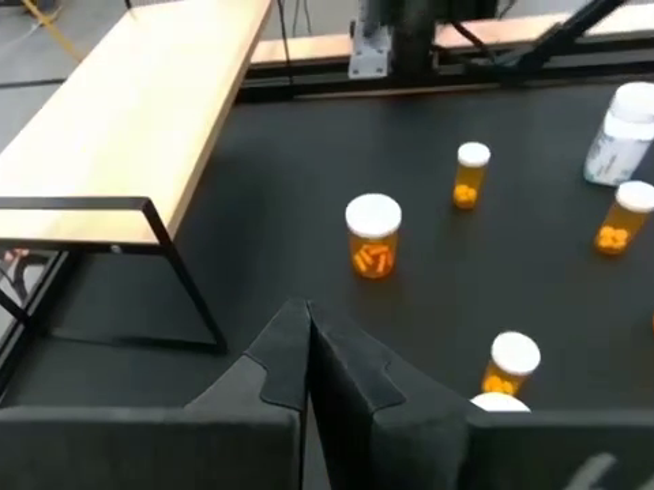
Turning the picture a quarter turn counterclockwise, is the small bottle located at (473, 154) then below or above the white cap located at (374, 213)?
(a) below
(b) above
b
Trimming a strip off just one side edge, which side, right or left, would you crop to cut out the white bottle located at (639, 106) but keep the white cap located at (374, 213)?
(a) left
(b) right
b
Starting above the white bottle located at (639, 106), does the gripper need to move right in the image to reach the small bottle located at (473, 154)?
(a) no
(b) yes
a
